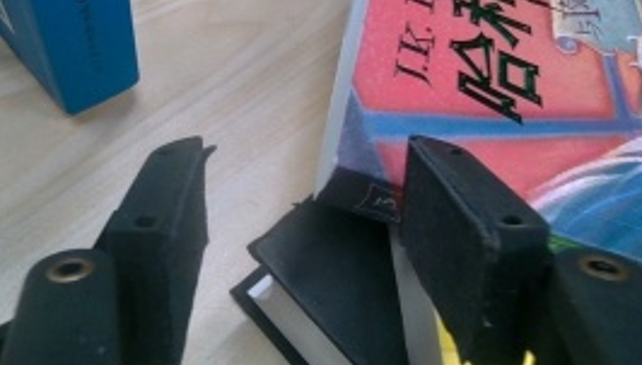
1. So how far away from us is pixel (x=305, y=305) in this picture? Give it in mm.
That's 125 mm.
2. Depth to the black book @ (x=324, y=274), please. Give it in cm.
The depth is 13.0 cm.
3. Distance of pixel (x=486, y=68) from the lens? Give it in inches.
Roughly 4.8 in.
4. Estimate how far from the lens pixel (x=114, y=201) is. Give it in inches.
6.2 in from the camera.
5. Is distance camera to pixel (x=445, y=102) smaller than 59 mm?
No
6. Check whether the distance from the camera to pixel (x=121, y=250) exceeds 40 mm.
Yes
